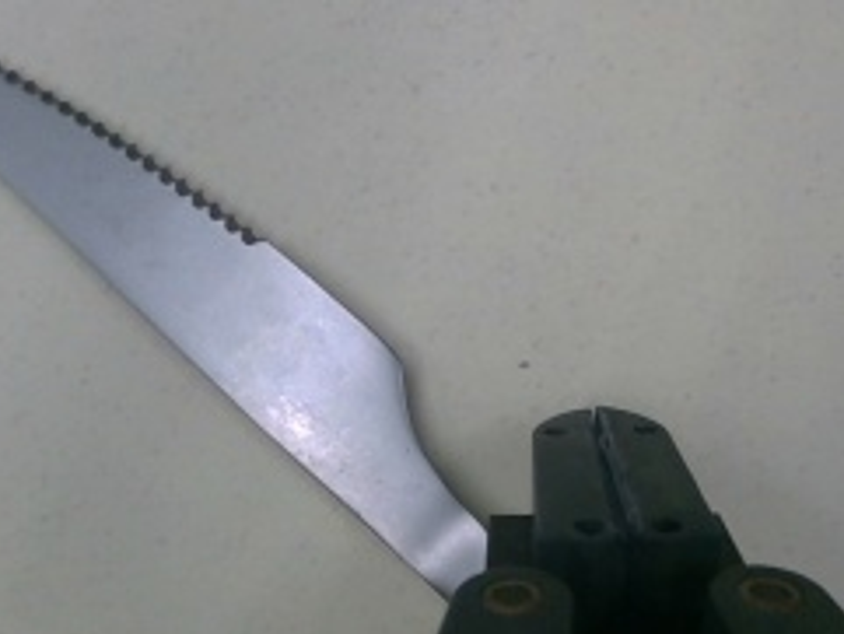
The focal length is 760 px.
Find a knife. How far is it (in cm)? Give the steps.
Location: (278, 341)
Edges: (138, 308), (226, 213)
Size in the image = sqrt((226 - 138)^2 + (308 - 213)^2) = 129 px
Physical size ≈ 2.0 cm
Distance from the camera = focal length * physical size / size in the image = 760 * 2.0 / 129 = 11.8 cm
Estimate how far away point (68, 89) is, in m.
0.119
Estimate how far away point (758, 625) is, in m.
0.066
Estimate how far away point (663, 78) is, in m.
0.118
